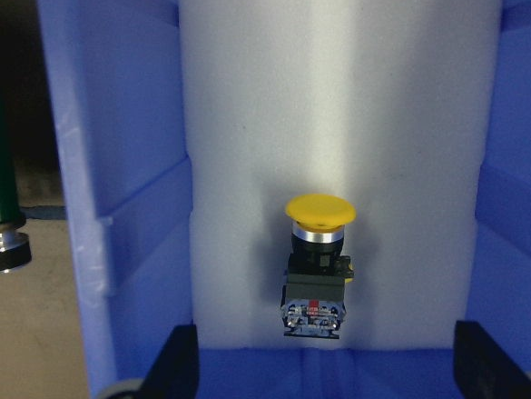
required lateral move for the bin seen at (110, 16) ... left
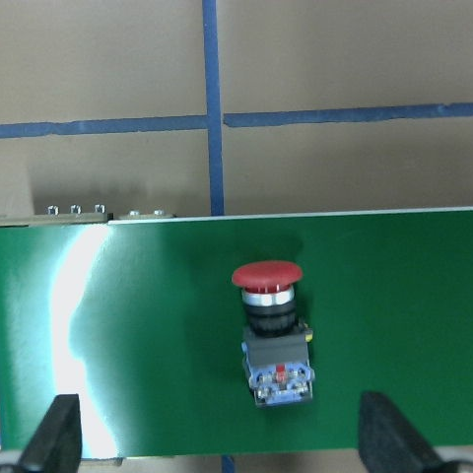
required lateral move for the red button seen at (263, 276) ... right
